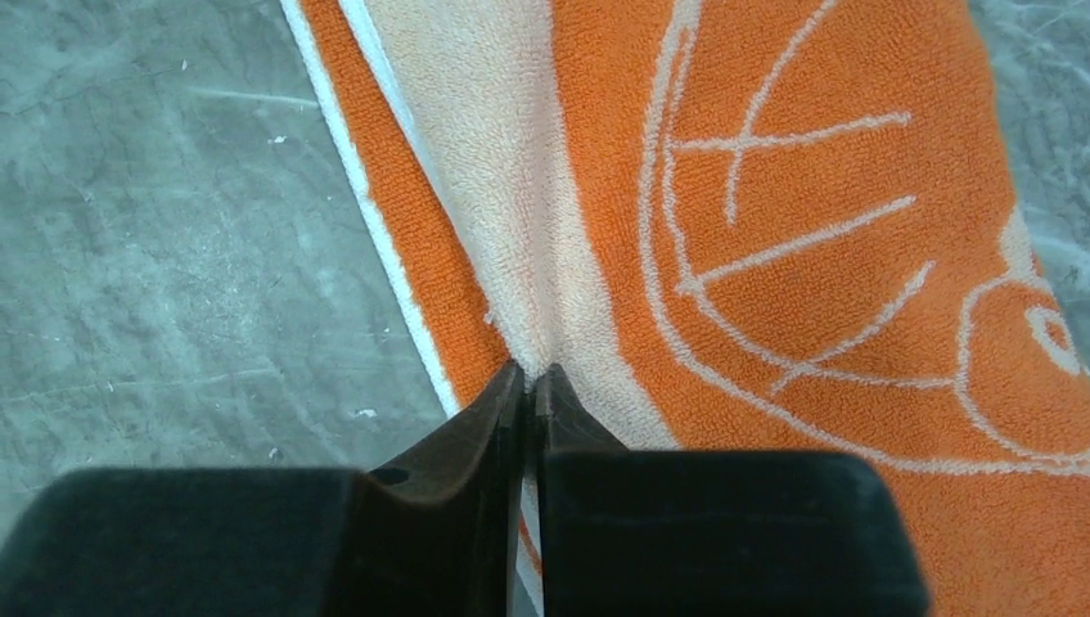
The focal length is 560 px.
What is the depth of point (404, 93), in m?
0.141
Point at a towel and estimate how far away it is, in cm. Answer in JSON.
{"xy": [683, 187], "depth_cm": 15.3}
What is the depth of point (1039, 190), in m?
0.176
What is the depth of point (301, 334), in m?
0.147
